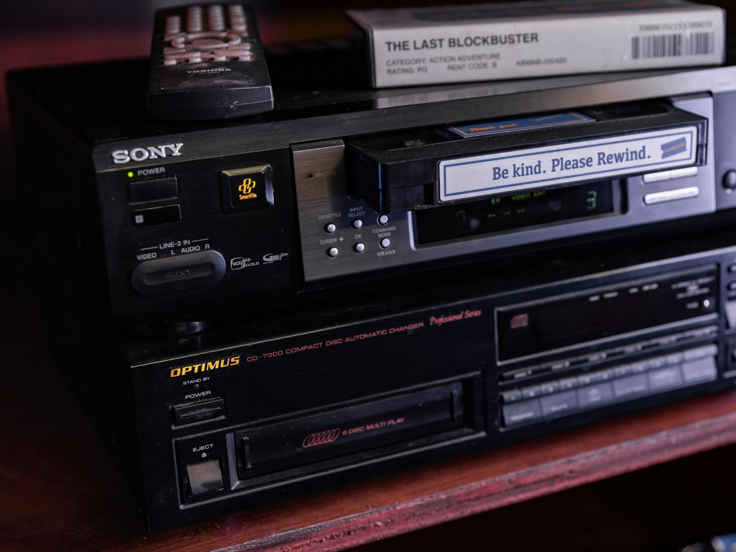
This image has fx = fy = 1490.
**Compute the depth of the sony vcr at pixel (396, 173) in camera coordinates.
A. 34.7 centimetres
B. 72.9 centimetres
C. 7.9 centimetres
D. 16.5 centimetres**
B

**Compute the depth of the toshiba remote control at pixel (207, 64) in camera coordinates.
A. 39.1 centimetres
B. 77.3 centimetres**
B

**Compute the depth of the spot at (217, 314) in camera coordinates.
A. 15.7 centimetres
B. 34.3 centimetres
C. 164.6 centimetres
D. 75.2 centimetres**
D

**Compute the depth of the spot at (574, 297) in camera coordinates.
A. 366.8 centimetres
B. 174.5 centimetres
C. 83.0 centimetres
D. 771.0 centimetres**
C

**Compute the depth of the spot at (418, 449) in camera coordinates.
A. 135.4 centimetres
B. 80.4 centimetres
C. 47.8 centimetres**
B

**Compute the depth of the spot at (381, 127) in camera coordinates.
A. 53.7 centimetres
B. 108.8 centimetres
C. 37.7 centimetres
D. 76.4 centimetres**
D

